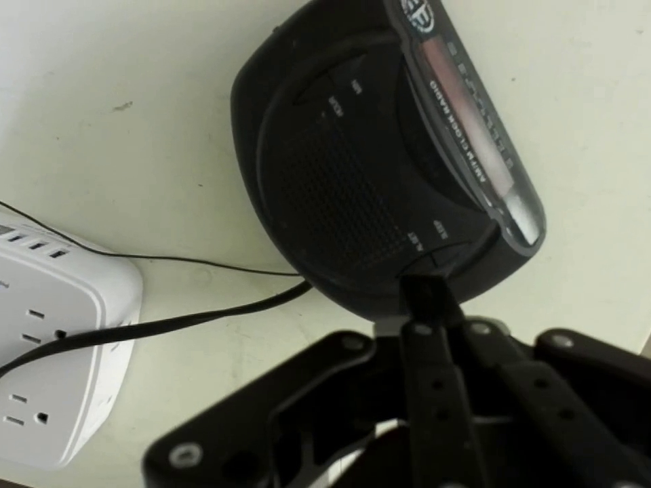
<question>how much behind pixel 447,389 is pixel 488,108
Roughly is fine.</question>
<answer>About 11 cm.</answer>
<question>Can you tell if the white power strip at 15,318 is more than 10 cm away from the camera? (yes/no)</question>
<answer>Yes.</answer>
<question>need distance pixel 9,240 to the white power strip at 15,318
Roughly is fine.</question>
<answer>About 3 cm.</answer>
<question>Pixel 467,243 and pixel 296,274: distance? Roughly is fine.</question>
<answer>About 9 cm.</answer>
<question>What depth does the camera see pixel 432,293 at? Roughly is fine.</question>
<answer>About 15 cm.</answer>
